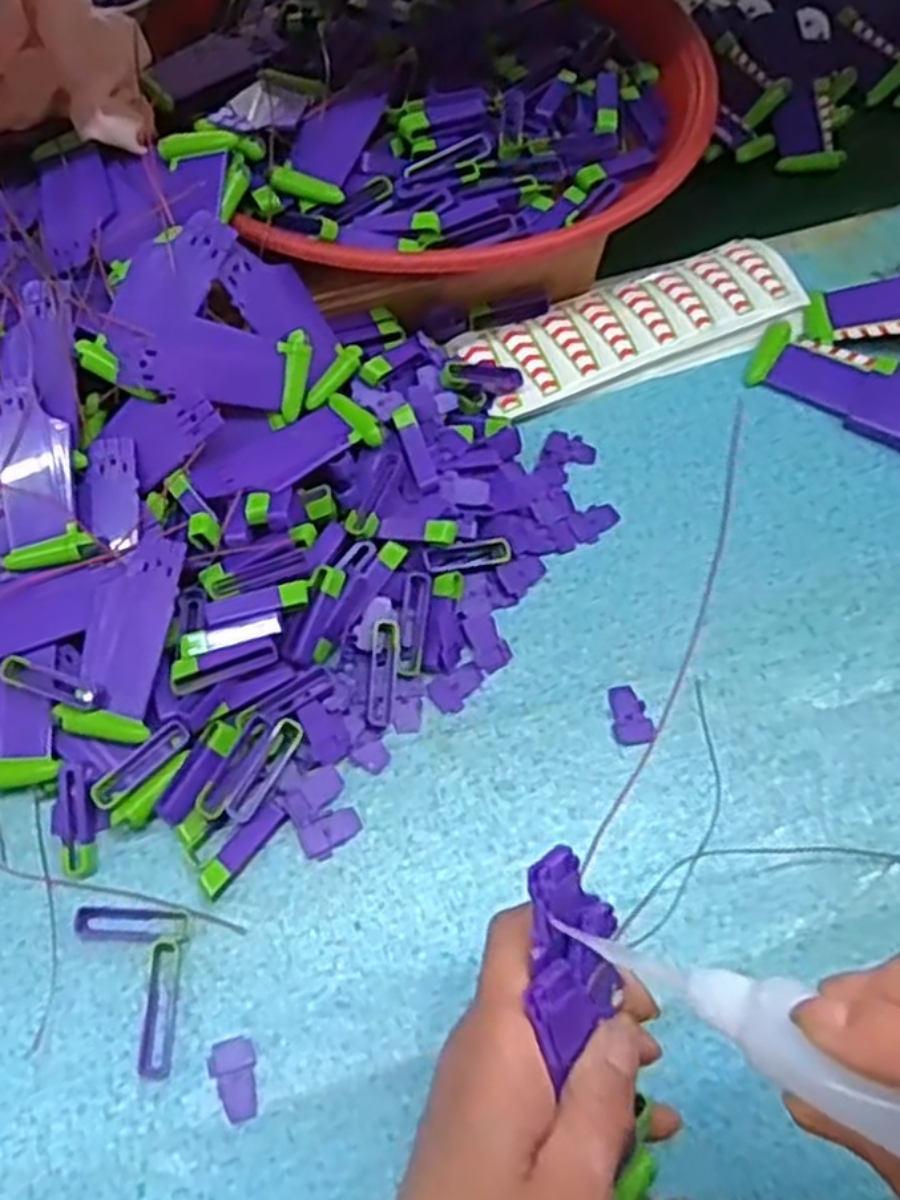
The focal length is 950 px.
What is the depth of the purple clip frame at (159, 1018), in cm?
36.7
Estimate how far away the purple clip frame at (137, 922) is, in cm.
38.5
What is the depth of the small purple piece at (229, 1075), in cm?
36.1
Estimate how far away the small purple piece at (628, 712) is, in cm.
42.8
